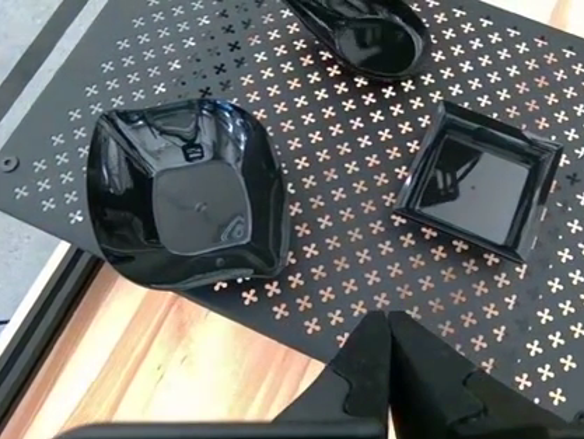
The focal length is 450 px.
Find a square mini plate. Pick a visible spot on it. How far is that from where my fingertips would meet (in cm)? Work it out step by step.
Where the fingertips would meet: at (390, 336), depth ≈ 11.0 cm
Square mini plate: at (482, 170), depth ≈ 21.8 cm
Forward = object depth - fingertip depth = 21.8 - 11.0 = 10.8 cm
Right of the fingertips ≈ 5.5 cm
Down from the fingertips ≈ -6.1 cm
Straight-line distance = sqrt(forward^2 + right^2 + down^2) = sqrt(10.8^2 + 5.5^2 + (-6.1)^2) = 13.6 cm
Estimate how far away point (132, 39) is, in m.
0.247
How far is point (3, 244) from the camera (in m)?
1.229
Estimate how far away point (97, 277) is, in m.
0.351
